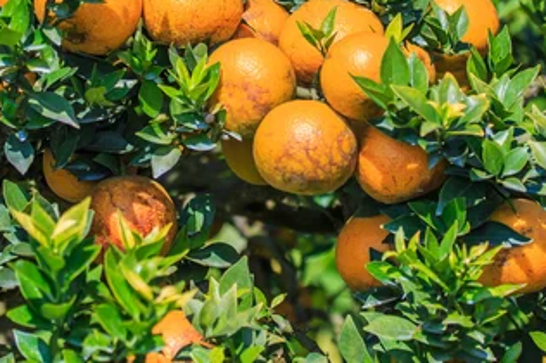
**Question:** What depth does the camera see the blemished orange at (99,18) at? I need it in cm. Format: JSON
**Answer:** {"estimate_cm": 115.7}

